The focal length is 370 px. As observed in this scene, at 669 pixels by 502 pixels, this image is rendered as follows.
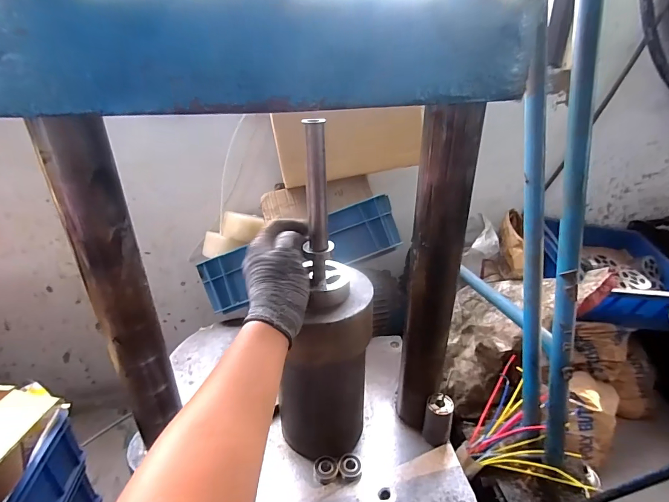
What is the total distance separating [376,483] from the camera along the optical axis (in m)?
0.515

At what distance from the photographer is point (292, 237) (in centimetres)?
40.6

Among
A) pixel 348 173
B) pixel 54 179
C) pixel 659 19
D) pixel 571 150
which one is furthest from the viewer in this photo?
pixel 659 19

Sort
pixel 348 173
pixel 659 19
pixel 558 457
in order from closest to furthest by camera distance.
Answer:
pixel 558 457, pixel 348 173, pixel 659 19

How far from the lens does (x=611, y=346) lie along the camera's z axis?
3.275ft

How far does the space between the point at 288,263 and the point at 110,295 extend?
0.216m

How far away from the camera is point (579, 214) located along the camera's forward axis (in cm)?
45.7

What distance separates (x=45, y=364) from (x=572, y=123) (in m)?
1.475

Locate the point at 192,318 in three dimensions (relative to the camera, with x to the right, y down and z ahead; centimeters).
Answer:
(-44.4, 21.1, 115.1)

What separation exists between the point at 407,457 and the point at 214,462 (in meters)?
0.392

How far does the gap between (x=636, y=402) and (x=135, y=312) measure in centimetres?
137.4

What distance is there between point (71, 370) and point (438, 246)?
1.213 metres

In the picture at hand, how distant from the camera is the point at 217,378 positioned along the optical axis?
30.3 centimetres

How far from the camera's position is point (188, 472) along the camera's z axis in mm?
233

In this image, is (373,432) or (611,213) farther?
(611,213)

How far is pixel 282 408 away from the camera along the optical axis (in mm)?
549

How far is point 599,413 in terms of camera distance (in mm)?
941

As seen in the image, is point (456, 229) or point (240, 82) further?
point (456, 229)

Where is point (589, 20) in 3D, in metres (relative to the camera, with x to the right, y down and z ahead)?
(0.278, -0.251, 0.408)

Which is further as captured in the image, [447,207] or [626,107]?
[626,107]

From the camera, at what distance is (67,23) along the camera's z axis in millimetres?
265

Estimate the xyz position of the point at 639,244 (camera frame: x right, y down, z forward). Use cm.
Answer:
(95.9, -1.9, 117.9)

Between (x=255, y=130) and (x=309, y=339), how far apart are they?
2.077 feet
